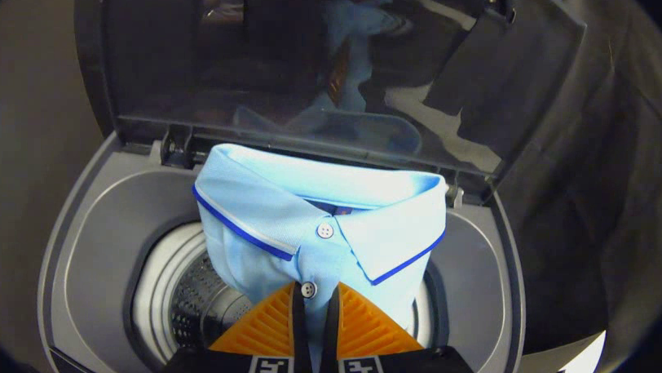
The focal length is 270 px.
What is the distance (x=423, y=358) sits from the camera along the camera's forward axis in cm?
6.3

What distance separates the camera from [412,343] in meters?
0.08

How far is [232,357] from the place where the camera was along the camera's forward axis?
63 millimetres

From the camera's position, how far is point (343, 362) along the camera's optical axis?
66 mm

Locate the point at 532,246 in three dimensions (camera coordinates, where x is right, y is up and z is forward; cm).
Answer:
(55.4, -19.2, 56.1)

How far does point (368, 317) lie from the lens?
0.10 meters

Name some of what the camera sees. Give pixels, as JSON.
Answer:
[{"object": "raised lid", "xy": [298, 40]}, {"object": "washing machine", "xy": [94, 236]}]

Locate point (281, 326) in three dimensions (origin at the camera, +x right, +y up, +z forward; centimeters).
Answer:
(-2.0, -6.6, 9.4)

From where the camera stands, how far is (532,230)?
0.57 meters

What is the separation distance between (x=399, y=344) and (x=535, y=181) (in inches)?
28.84

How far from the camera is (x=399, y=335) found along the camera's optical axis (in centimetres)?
8.6

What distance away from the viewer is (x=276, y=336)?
86mm
